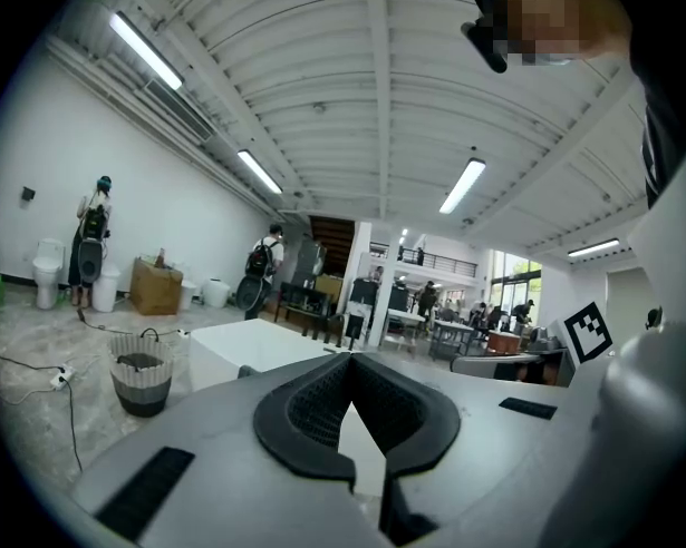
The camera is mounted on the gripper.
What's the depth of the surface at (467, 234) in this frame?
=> about 309.9 cm
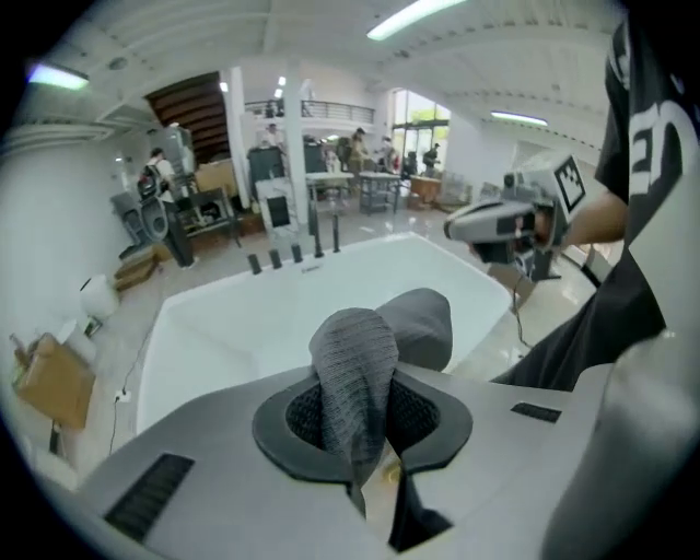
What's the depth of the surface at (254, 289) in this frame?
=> about 68.0 cm
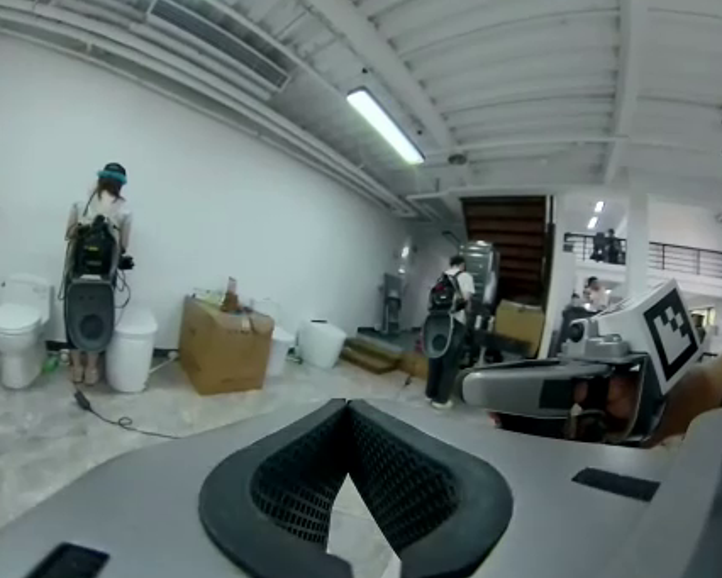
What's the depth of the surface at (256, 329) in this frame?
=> about 198.2 cm
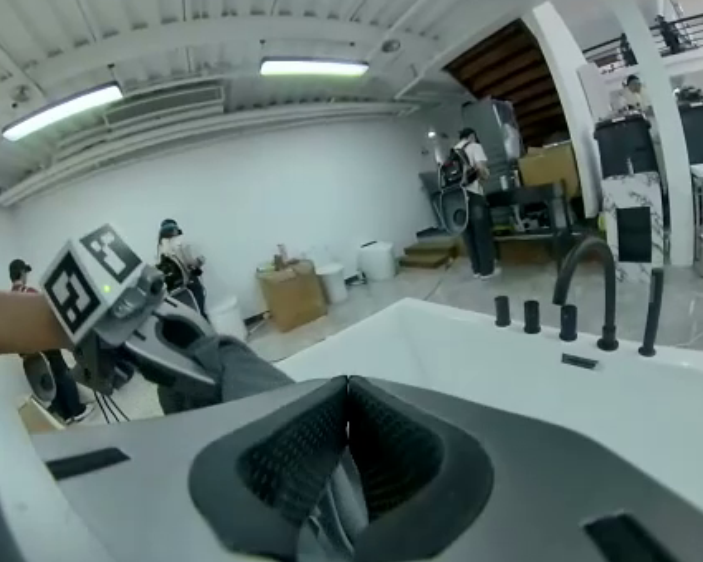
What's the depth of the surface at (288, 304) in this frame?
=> about 262.1 cm
